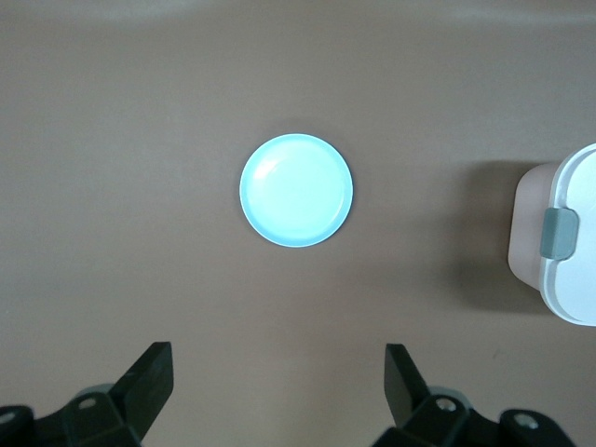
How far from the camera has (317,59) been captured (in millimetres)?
586

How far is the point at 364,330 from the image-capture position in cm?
63.4

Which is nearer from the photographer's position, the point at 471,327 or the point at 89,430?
the point at 89,430

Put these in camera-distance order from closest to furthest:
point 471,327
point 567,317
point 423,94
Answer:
1. point 567,317
2. point 423,94
3. point 471,327

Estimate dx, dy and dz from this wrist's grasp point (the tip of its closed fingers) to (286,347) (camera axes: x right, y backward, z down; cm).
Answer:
(-1.6, -47.8, 15.2)

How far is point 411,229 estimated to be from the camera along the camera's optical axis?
2.009 feet

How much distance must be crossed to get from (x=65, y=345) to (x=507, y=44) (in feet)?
3.024

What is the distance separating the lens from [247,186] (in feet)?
1.968

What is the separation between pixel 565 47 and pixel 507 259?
1.154 feet

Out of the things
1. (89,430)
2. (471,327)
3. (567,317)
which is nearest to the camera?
(89,430)

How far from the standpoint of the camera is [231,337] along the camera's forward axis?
25.31 inches

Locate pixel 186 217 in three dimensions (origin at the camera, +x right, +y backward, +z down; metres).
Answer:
(-0.197, -0.622, -0.017)

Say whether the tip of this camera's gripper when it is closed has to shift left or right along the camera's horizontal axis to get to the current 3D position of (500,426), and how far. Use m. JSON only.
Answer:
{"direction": "right", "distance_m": 0.066}

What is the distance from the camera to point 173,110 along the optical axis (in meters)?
0.603

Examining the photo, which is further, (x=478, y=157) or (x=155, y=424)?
(x=155, y=424)

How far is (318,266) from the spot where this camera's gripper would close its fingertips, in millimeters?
462

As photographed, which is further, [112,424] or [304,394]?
[304,394]

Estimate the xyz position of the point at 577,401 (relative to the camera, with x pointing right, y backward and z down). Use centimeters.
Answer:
(49.1, -63.7, 30.9)

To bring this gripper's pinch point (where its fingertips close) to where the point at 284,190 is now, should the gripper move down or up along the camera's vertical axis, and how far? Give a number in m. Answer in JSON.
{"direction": "up", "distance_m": 0.124}

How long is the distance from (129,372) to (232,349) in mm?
552

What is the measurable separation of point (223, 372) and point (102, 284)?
268 mm

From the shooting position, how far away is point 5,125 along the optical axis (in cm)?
61.3

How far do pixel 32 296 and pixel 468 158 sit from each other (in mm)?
802

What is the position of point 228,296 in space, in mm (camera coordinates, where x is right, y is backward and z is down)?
(-127, -635, 121)

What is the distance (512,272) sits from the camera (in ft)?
2.015

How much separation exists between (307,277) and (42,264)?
47.4cm

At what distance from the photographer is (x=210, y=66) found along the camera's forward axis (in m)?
0.593
